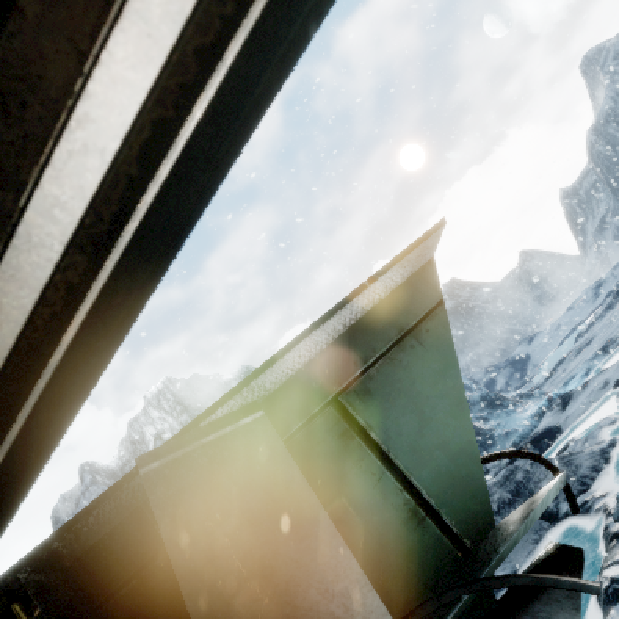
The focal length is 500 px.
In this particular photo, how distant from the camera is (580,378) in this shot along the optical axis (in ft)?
84.1

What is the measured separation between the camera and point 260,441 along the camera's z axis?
42.6 inches

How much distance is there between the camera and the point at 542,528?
38.3 feet

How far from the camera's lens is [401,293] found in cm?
144

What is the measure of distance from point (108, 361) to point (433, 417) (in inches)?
33.2

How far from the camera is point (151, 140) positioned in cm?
54

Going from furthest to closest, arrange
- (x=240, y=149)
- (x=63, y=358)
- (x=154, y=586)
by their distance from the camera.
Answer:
(x=154, y=586) > (x=63, y=358) > (x=240, y=149)

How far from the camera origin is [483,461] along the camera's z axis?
4.33 ft

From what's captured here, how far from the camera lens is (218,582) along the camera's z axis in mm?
961

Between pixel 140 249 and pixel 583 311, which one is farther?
pixel 583 311

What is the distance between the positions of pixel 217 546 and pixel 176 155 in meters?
0.77

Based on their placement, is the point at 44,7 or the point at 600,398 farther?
the point at 600,398

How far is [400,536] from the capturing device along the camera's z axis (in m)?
1.16

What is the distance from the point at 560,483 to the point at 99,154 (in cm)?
106

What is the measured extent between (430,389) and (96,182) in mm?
1001

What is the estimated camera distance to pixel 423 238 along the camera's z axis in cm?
134

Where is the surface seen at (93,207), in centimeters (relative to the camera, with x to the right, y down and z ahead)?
(-23, -11, 56)

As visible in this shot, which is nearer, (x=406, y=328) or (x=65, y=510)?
(x=406, y=328)

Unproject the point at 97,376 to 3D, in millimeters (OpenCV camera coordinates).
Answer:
(-300, 99, 746)

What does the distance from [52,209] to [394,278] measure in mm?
957

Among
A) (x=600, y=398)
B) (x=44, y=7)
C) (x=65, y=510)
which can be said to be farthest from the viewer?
(x=65, y=510)

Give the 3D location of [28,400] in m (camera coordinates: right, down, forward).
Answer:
(-0.36, 0.12, 0.67)

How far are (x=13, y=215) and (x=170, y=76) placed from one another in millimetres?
222
